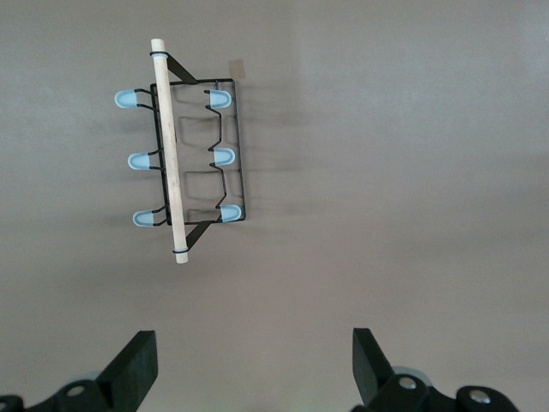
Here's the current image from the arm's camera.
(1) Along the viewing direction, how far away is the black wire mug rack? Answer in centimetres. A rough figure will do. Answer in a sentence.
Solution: The black wire mug rack appears at a camera distance of 39 cm.
